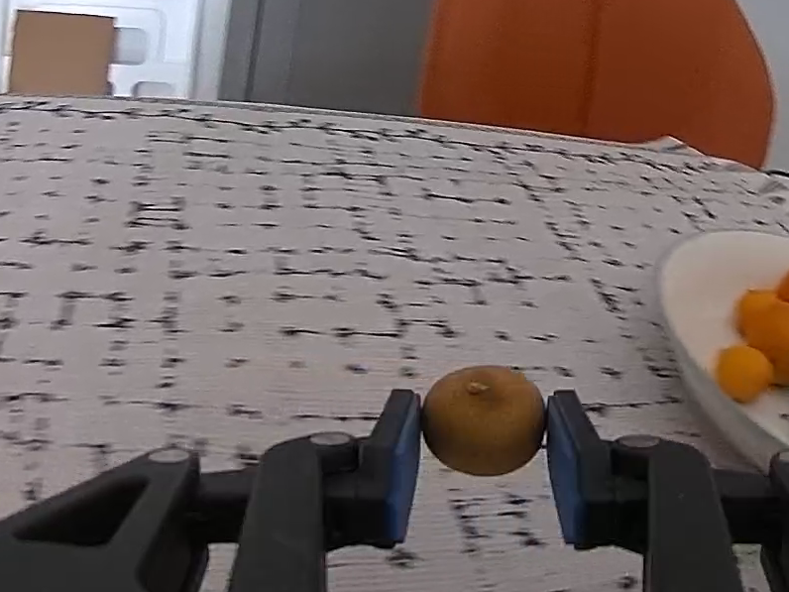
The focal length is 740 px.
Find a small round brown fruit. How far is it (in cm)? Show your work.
Pixel: (484, 421)
Opposite edges: (482, 366), (482, 477)
Span in pixels = 477 − 366 = 111 px
Actual span ≈ 2.2 cm
Depth = focal length × actual span ÷ span in pixels = 740 × 2.2 ÷ 111 = 14.7 cm
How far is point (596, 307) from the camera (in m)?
0.350
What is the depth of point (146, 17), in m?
1.458
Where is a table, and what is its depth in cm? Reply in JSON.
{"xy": [98, 265], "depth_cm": 27.8}
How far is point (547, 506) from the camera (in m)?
0.235
